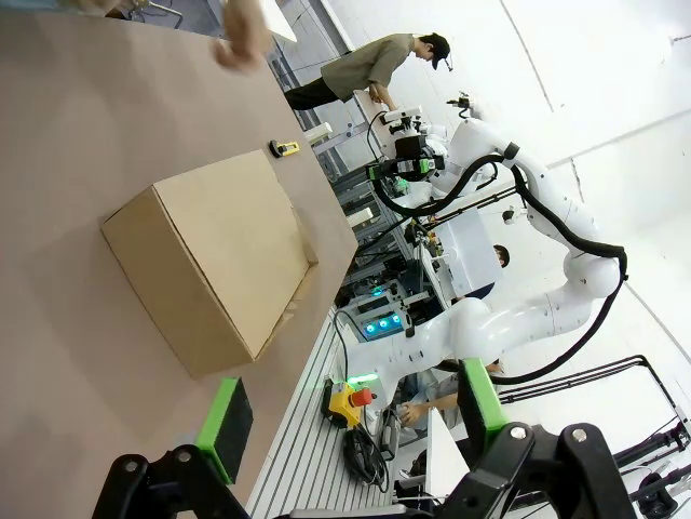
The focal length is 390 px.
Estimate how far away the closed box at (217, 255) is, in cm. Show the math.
Physical span: about 17.8 cm
Edge pixels: (173, 176), (266, 343)
Span in pixels = sqrt((266 - 173)^2 + (343 - 176)^2) = 191 px
Distance = focal length * physical span / span in pixels = 390 * 17.8 / 191 = 36.3 cm
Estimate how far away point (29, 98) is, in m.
0.259
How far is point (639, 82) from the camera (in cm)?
294.8
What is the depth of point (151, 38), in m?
0.474
